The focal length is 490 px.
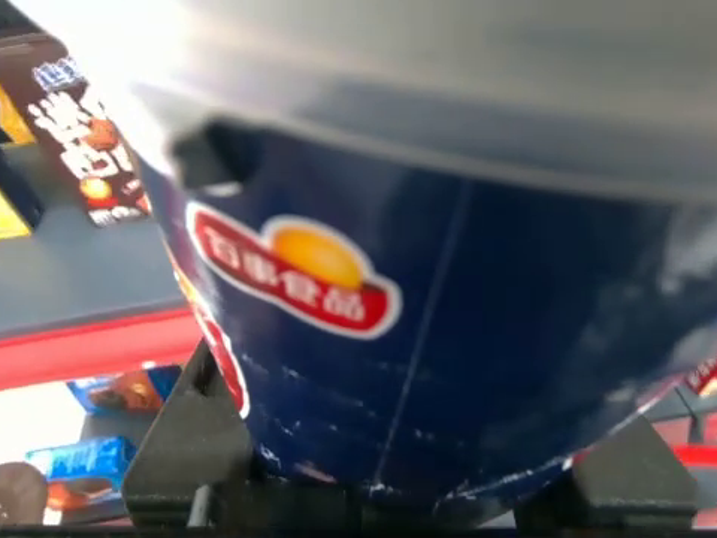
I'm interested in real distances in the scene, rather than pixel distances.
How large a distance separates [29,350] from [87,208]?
0.123 metres

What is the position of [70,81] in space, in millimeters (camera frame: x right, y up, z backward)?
(-195, 127, -322)

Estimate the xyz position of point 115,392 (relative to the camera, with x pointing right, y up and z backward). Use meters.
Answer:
(-0.353, -0.179, -0.691)

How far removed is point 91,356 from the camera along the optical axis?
1.200 ft

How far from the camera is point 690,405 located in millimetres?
651

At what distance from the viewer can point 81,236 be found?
40.9 cm

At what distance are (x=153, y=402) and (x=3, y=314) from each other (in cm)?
37.1

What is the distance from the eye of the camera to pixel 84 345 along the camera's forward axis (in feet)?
1.190

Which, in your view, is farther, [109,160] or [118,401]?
[118,401]

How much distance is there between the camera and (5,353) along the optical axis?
0.356 meters

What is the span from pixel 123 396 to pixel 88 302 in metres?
0.390

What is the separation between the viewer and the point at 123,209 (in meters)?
0.409

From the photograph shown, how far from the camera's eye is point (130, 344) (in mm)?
369

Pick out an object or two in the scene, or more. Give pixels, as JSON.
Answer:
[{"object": "blue can", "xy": [460, 299]}]

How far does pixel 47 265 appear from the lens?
0.391 m

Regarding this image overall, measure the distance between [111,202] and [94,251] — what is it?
0.044 metres

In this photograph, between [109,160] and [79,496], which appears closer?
[109,160]
